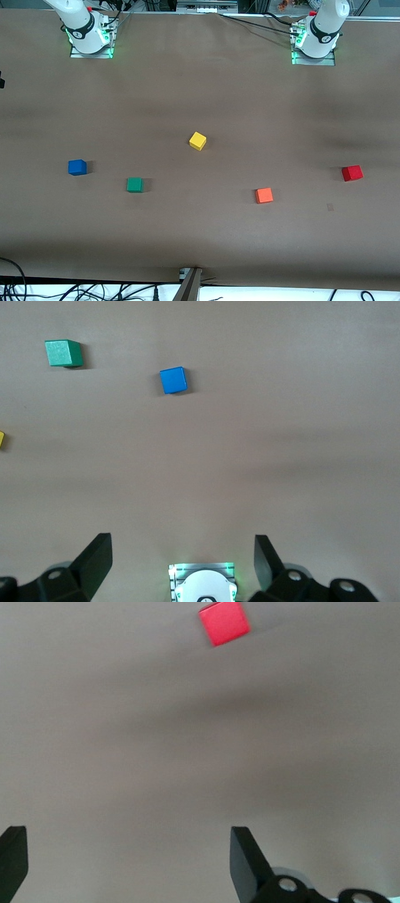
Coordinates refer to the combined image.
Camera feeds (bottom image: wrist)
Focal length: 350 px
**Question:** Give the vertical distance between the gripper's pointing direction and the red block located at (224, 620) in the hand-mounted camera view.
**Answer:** Up 0.141 m.

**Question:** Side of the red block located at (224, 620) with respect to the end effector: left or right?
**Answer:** Right.

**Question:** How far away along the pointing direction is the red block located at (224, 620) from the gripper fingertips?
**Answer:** Approximately 0.266 m.

